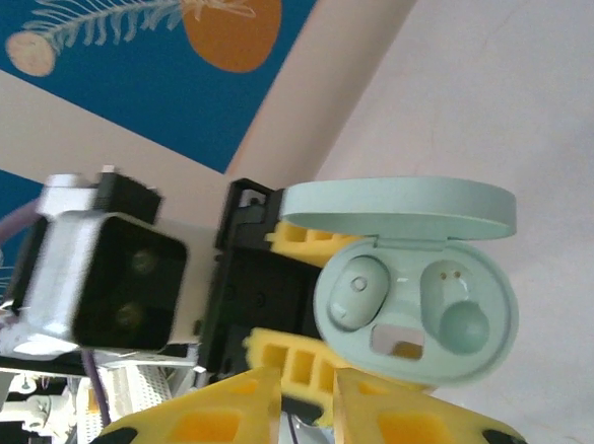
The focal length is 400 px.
The lid at <410, 208> lies ahead of the gripper tips, along the gripper axis, by 6 millimetres.
Before approaching the case at <436, 291>, the arm must first move 35 millimetres to the right and 12 millimetres up.
To line up with the lid at <410, 208>, the gripper must shift right.
In the end effector frame, the vertical misalignment between the approach axis and the lid at <410, 208> is 42 millimetres up.
